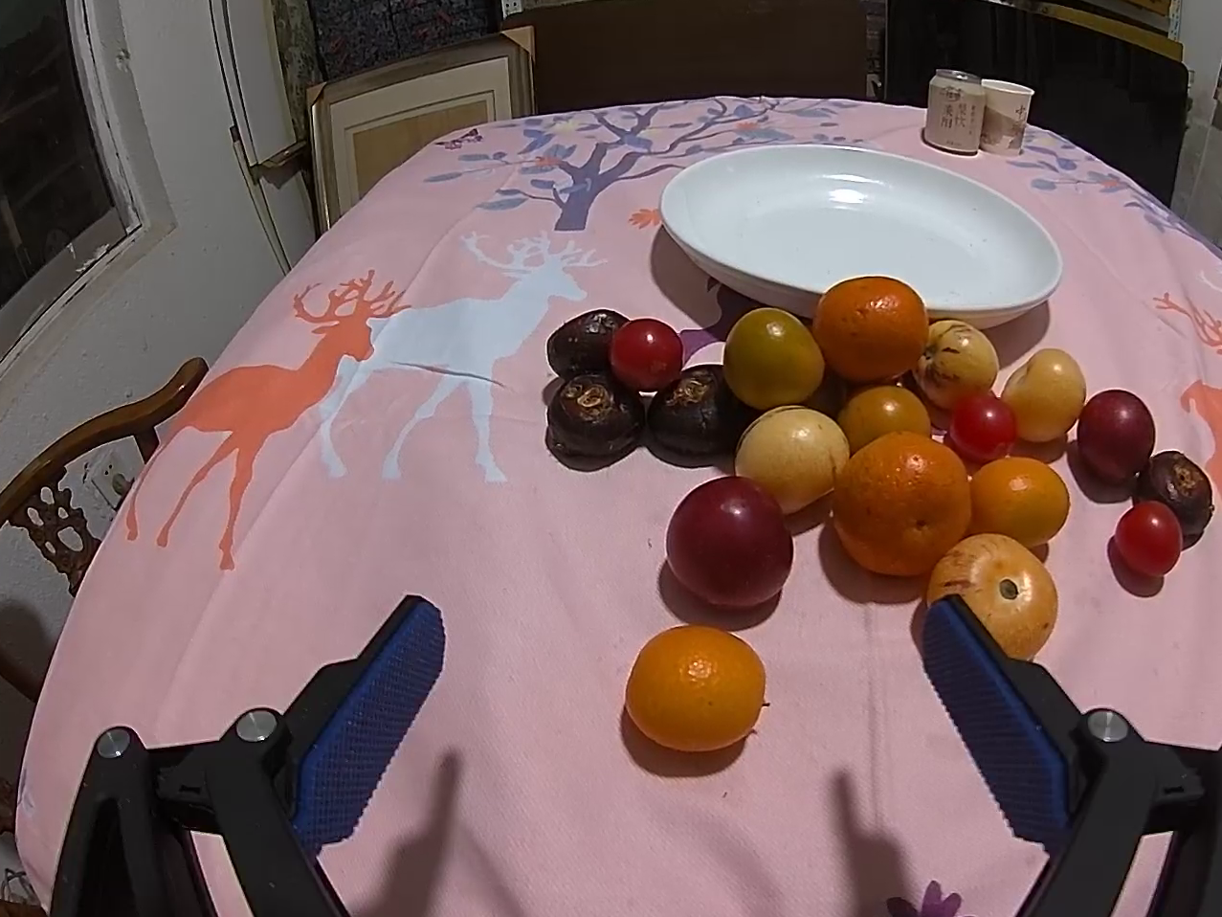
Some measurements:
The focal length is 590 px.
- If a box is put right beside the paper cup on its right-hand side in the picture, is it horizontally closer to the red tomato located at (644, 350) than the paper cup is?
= no
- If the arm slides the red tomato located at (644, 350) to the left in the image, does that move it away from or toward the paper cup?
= away from
